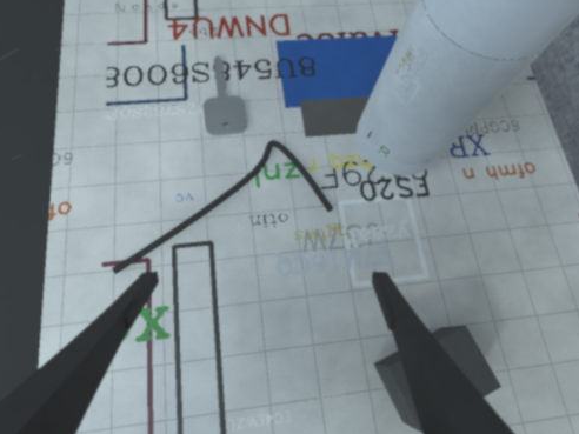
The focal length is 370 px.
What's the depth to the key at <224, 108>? 23.4 cm.
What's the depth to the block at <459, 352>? 17.7 cm.
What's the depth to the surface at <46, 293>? 19.3 cm.
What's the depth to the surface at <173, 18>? 25.7 cm.
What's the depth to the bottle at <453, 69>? 14.7 cm.
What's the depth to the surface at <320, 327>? 19.9 cm.
